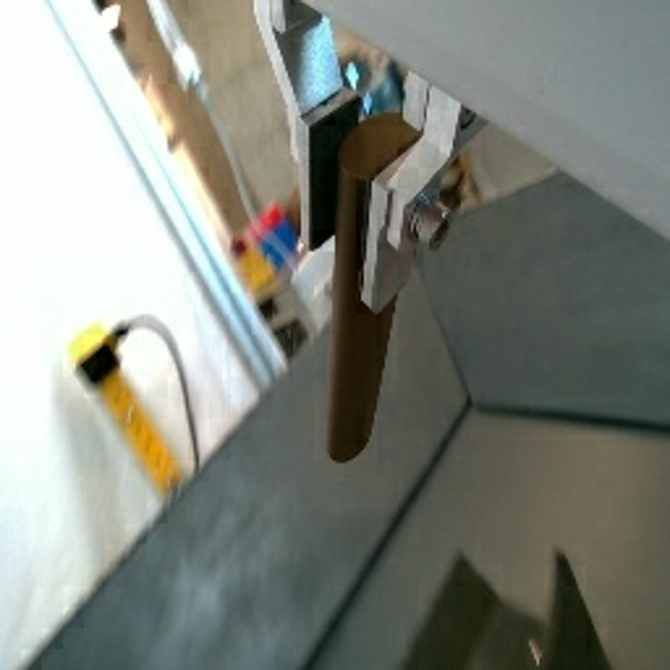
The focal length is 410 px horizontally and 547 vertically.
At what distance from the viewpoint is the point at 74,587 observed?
49.9cm

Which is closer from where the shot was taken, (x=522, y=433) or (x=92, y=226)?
(x=522, y=433)

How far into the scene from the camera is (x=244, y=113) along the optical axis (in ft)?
9.921

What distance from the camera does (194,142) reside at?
3.383 metres

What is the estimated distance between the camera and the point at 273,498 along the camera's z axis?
0.477 metres

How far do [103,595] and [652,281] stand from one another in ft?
1.927

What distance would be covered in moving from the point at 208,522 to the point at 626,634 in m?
0.386

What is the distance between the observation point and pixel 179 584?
0.433 metres

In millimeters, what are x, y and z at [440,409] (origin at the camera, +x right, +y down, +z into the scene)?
(148, 70, 532)

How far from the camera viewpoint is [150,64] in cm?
353.4

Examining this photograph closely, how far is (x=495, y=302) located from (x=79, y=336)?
19.65 inches

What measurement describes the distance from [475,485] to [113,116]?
559mm

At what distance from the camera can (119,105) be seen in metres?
0.530

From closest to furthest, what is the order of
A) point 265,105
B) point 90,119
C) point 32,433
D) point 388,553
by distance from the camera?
1. point 388,553
2. point 32,433
3. point 90,119
4. point 265,105

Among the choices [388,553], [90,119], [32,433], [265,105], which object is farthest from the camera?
[265,105]

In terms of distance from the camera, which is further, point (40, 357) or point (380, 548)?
point (40, 357)

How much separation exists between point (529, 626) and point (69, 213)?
59.7 cm

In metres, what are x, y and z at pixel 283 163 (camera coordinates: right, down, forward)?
(-0.330, -1.002, 3.133)

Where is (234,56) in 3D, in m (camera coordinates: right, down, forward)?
(-0.688, -1.566, 3.015)

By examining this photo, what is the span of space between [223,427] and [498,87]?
577 mm

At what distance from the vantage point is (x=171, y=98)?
345.0 cm

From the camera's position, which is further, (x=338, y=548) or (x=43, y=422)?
(x=43, y=422)

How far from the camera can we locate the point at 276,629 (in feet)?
1.353
